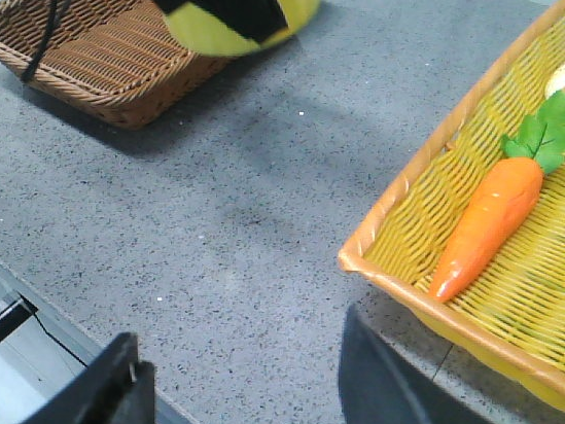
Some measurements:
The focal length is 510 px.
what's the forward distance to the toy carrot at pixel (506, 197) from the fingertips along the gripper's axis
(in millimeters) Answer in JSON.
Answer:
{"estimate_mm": 241}
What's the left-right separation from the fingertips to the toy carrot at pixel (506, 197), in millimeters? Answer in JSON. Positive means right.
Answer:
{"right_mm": 185}
